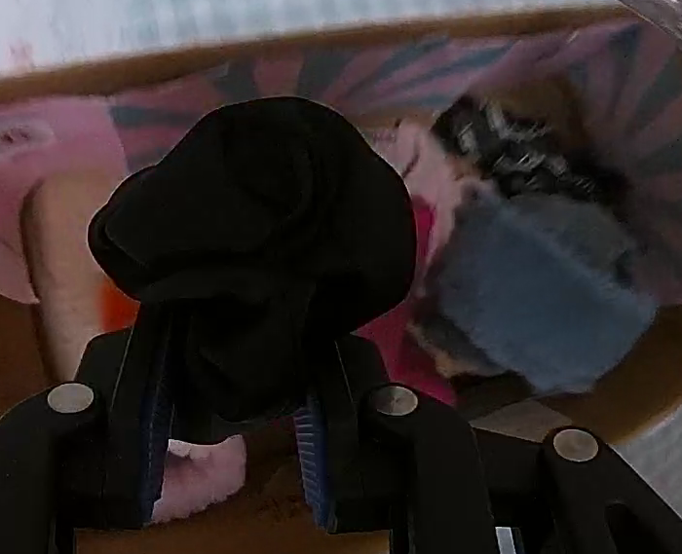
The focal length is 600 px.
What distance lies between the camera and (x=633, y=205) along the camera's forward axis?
0.873 feet

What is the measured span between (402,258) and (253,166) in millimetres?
28

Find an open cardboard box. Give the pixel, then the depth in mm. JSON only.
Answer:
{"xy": [0, 319], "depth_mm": 177}

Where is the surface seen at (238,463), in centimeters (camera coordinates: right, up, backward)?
(-3.4, -6.9, -20.8)

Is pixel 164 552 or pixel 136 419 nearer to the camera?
pixel 136 419

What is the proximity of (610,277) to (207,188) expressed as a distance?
161 mm

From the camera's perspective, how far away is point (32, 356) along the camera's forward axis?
194 millimetres

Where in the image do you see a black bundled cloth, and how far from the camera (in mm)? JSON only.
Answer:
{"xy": [253, 222], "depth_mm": 92}

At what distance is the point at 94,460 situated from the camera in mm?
71

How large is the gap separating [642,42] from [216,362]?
23.5cm

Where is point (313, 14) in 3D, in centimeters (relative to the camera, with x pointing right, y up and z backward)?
(-1.0, 11.2, -23.7)

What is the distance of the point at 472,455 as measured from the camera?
0.073m

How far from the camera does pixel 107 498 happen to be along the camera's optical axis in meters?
0.067

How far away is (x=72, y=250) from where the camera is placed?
0.199 meters

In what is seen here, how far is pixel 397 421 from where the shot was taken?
7.9 cm

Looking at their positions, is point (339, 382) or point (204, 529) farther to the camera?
point (204, 529)

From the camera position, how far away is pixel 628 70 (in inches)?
9.54

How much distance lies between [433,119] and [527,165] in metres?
0.046
